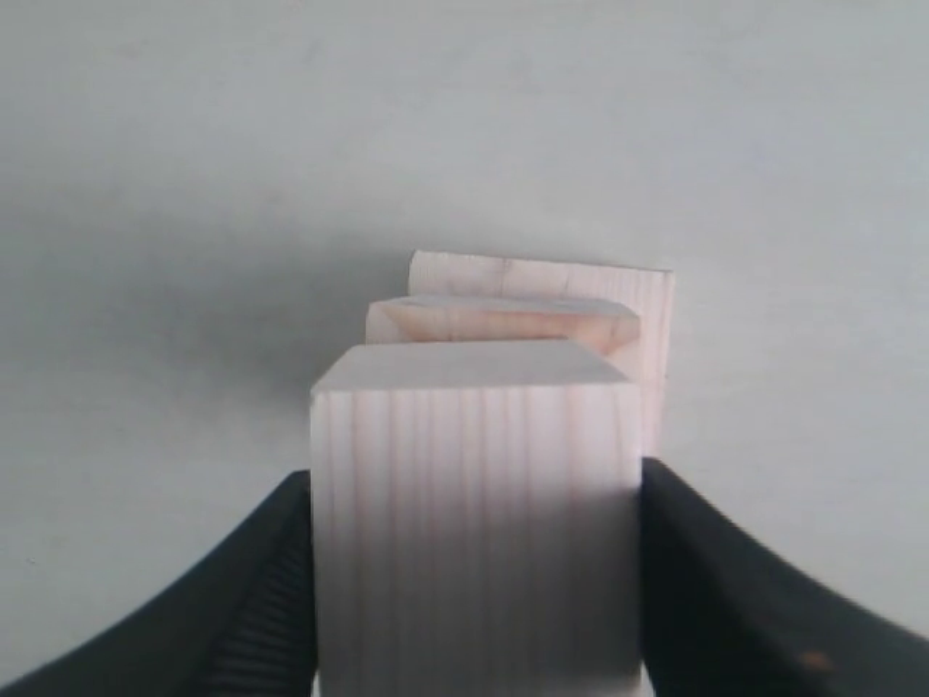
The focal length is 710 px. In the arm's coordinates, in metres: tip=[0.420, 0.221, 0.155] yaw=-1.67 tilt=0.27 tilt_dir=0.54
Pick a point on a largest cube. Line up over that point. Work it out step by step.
Largest cube: at (475, 468)
Spot straight below the gripper: (471, 520)
Offset right in the picture ~ 0.003 m
Offset up in the picture ~ 0.014 m
Picture right, in the arm's axes = (cos(yaw), sin(yaw)) = (cos(-1.67), sin(-1.67)) = (-0.099, -0.995)
Picture up, in the arm's axes = (-sin(yaw), cos(yaw)) = (0.995, -0.099)
Move = offset right * picture right + offset up * picture up = 0.003 * (-0.099, -0.995) + 0.014 * (0.995, -0.099) = (0.014, -0.004) m
Target = tip + move = (0.420, 0.221) + (0.014, -0.004) = (0.434, 0.217) m
Length of the move = sqrt(0.014**2 + (-0.004)**2) = 0.015 m
Lined up already (within 0.02 m)? 0.015 < 0.02, so yes
